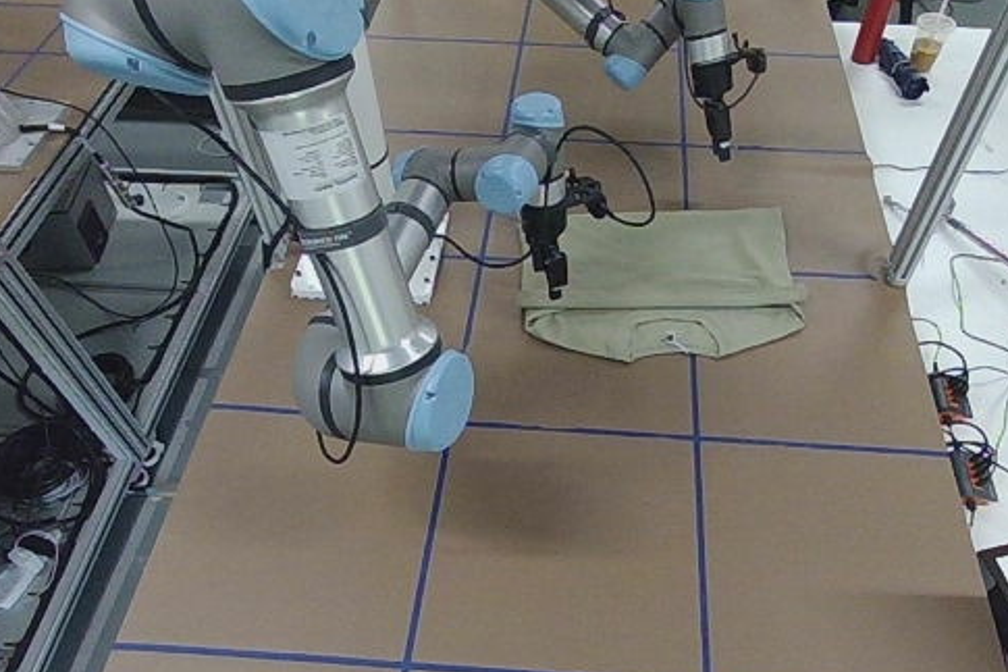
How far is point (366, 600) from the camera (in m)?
1.07
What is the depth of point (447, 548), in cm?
112.1
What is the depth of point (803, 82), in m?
1.85
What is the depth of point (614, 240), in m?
1.50
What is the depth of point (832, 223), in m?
1.55
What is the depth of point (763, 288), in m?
1.41
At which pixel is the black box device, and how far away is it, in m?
(80, 229), 2.419 m
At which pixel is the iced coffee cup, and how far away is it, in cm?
(932, 32), 201.8 cm
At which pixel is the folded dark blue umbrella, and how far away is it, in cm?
(892, 61), 203.0 cm
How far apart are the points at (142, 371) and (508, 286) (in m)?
1.38
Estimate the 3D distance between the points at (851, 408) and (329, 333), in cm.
84.0
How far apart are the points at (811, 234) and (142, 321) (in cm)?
195.9
